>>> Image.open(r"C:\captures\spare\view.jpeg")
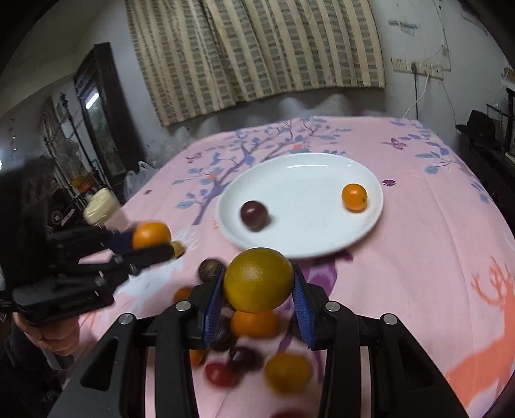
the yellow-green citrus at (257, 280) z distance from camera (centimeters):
10
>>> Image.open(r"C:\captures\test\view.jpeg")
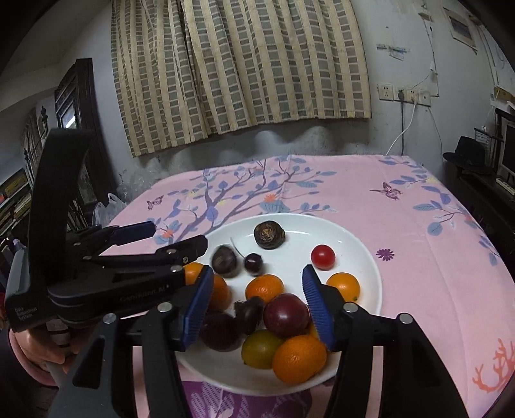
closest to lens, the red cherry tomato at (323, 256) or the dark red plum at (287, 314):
dark red plum
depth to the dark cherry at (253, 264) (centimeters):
24
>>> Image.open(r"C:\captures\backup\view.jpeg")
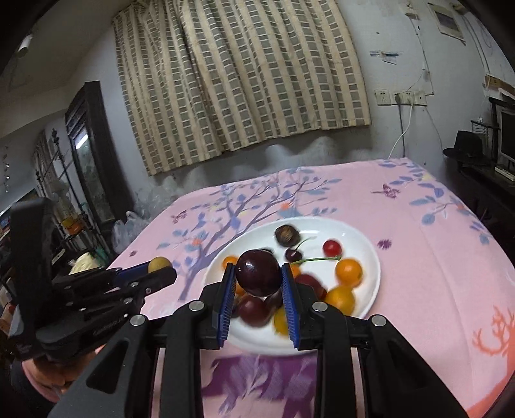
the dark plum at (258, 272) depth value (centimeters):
11
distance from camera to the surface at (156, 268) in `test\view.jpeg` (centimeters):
10
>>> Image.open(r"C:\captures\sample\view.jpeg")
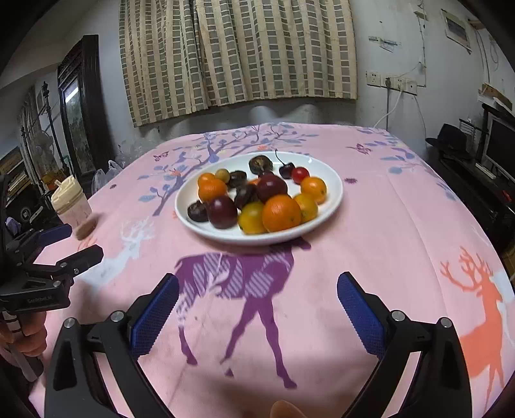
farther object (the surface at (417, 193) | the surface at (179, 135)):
surface at (179, 135)
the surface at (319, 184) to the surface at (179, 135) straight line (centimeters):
122
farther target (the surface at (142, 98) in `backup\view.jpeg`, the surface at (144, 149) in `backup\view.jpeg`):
surface at (144, 149) in `backup\view.jpeg`
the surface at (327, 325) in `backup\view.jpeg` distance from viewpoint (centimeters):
7
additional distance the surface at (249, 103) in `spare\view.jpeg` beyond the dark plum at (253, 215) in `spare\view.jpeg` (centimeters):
75
